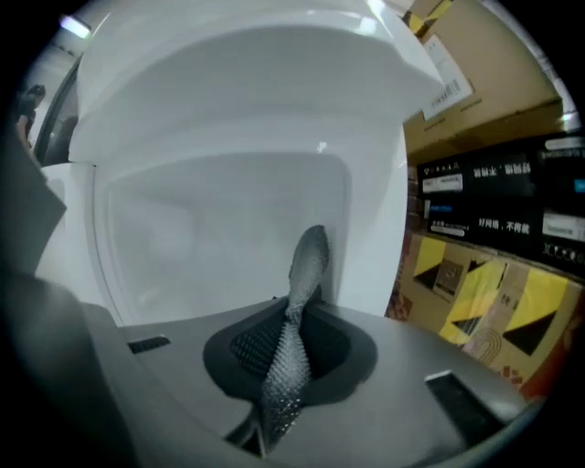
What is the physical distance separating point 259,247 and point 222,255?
72 millimetres

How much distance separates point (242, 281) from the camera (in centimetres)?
24.4

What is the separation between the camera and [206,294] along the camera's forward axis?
240mm

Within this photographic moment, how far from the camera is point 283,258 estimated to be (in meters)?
0.24

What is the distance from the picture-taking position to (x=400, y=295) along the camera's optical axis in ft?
0.71

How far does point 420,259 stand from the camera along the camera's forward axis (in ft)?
0.61

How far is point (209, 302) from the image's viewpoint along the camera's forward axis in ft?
0.80

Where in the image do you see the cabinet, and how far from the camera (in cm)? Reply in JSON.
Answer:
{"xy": [228, 228], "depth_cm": 22.9}

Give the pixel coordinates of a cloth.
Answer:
(306, 265)

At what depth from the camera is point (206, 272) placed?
23.6 cm

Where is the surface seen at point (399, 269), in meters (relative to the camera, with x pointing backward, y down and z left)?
(-0.226, 0.072, -0.206)

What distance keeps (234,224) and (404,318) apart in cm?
36.8

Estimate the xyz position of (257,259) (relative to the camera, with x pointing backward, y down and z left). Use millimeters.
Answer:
(-240, 48, 66)

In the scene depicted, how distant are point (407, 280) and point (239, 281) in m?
0.32

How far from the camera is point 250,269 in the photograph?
0.794 ft

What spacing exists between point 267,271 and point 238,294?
7.9cm
